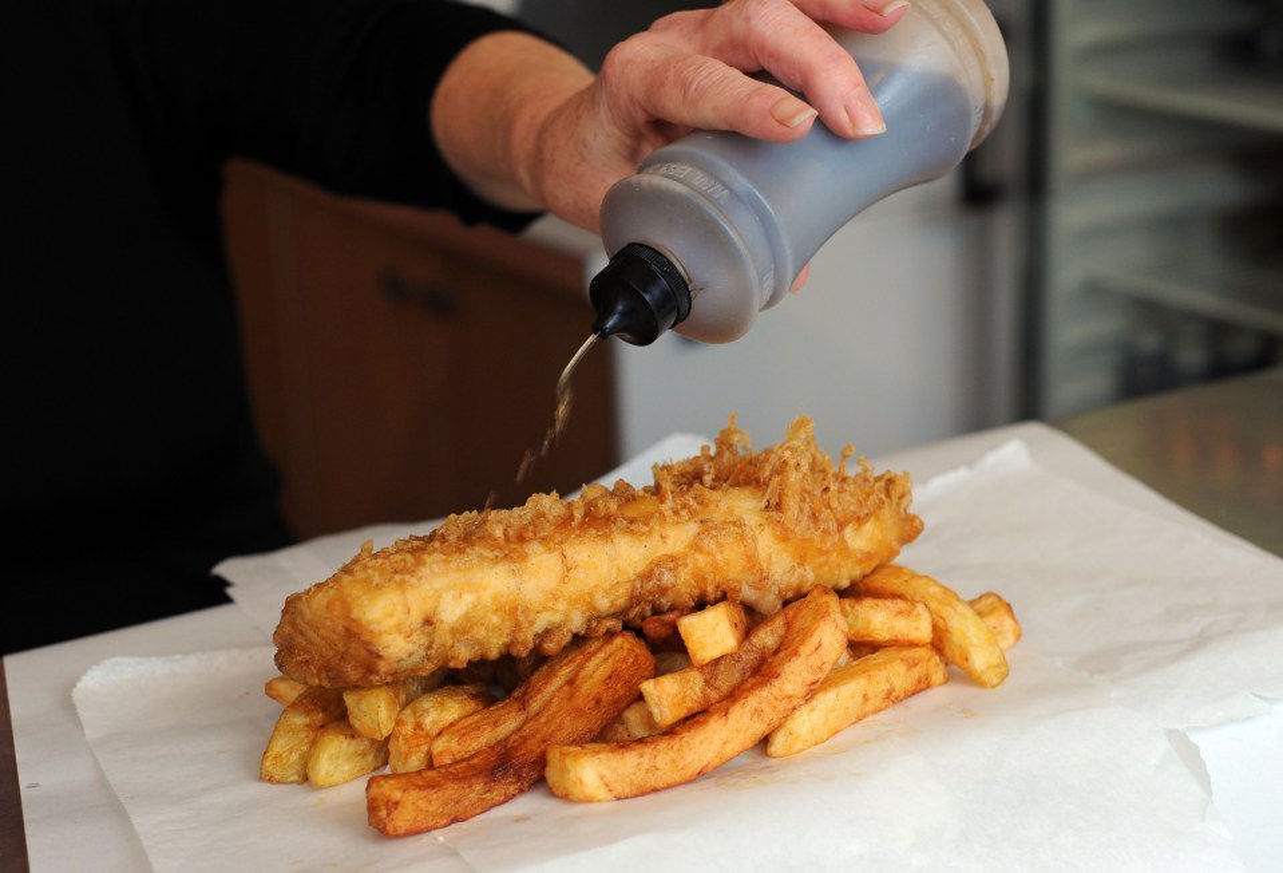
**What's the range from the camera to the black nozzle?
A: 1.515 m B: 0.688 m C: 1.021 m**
B

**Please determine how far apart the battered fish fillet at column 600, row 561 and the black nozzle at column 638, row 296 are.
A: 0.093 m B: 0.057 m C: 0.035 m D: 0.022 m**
A

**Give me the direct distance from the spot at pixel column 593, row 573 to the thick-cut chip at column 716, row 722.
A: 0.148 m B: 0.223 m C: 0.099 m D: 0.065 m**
D

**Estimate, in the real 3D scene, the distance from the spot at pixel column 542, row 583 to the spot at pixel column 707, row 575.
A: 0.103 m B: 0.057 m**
B

